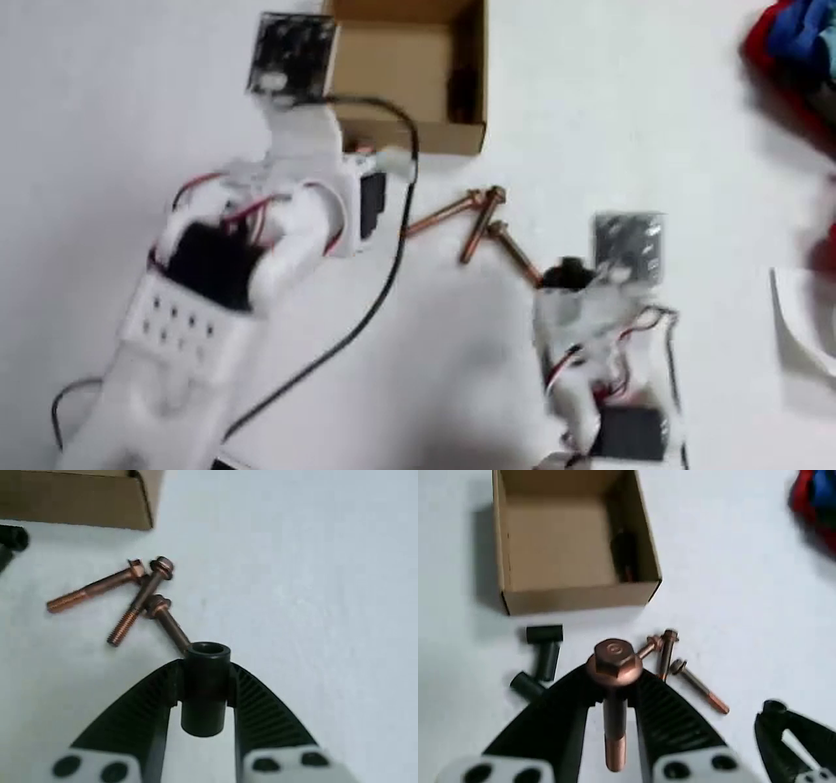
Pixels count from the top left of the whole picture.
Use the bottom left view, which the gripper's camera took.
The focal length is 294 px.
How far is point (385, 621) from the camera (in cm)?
22.3
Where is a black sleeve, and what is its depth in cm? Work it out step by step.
Location: (204, 691)
Edge pixels: (201, 736), (210, 642)
Apparent span = √((210 - 201)² + (736 - 642)²) = 94 px
Real span ≈ 4.3 cm
Depth = focal length · real span / apparent span = 294 · 4.3 / 94 = 13.4 cm
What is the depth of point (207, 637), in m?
0.211
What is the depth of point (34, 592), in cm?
22.1
